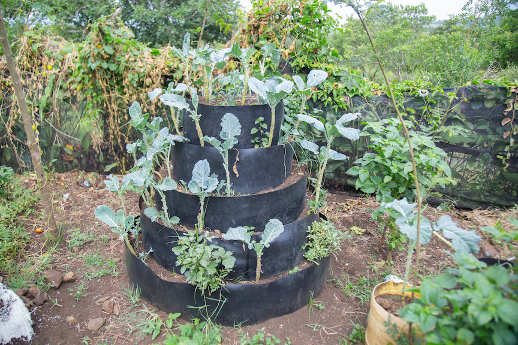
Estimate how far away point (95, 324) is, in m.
1.887
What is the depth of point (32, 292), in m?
2.068
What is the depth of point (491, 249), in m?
2.092
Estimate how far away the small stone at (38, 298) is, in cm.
202.7
